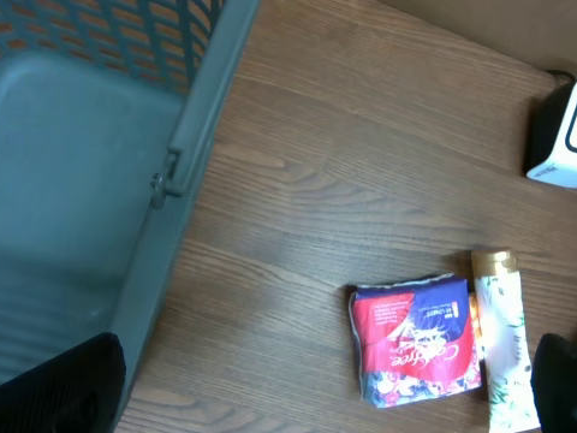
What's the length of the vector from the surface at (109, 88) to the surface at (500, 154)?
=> Looks like 485 mm.
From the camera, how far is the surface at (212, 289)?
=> Roughly 445 mm from the viewpoint.
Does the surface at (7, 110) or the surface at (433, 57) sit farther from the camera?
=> The surface at (433, 57) is the farther one.
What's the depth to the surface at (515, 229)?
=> I'd estimate 491 mm.
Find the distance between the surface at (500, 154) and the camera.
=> About 503 mm.
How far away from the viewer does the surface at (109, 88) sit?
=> Somewhere near 435 mm.
